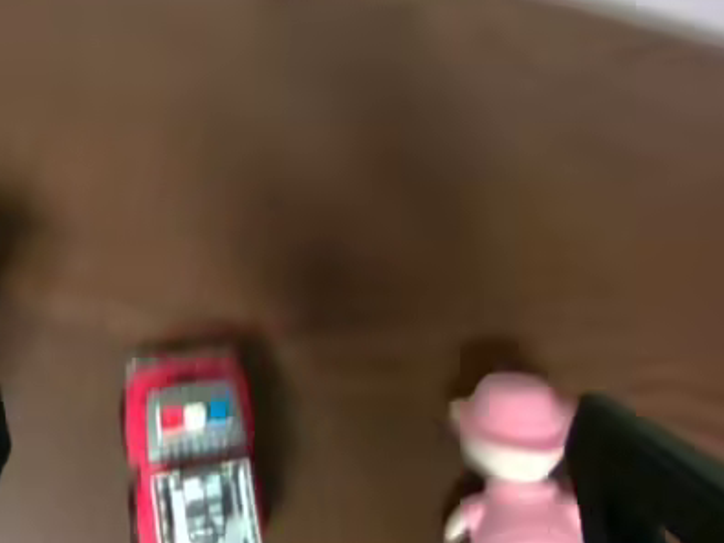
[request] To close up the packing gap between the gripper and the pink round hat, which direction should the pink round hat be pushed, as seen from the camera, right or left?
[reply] left
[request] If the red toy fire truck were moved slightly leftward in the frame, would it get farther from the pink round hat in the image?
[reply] yes
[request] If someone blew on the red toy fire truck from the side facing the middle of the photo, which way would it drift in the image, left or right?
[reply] left
